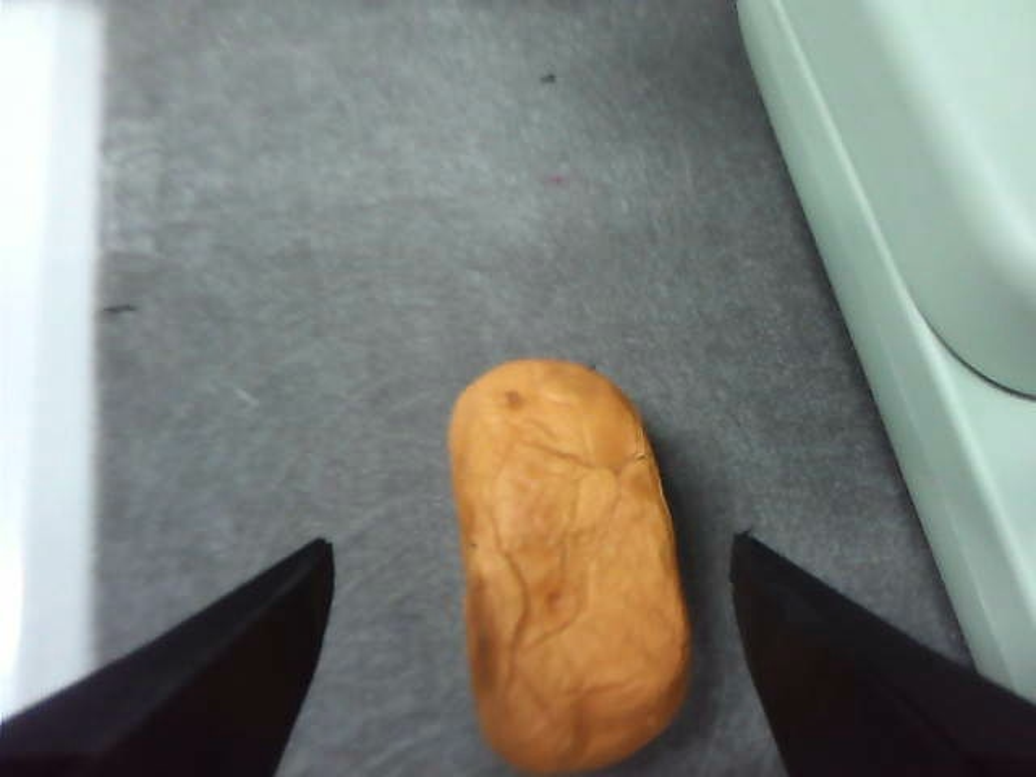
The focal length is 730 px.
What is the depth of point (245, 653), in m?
0.091
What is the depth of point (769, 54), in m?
0.204
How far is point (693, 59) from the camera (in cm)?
25.9
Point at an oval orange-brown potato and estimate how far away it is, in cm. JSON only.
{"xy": [573, 606], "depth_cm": 14.7}
